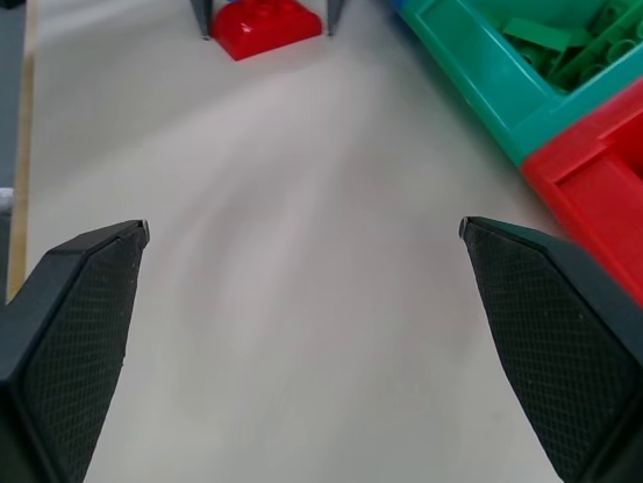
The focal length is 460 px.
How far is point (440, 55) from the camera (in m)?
0.242
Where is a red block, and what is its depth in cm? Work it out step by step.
Position in the image: (257, 23)
Edge pixels: (213, 35), (304, 7)
Apparent span = √((304 − 213)² + (35 − 7)²) = 95 px
True span ≈ 5.7 cm
Depth = focal length × true span / apparent span = 460 × 5.7 / 95 = 27.6 cm
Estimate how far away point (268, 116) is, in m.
0.252
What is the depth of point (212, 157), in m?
0.232
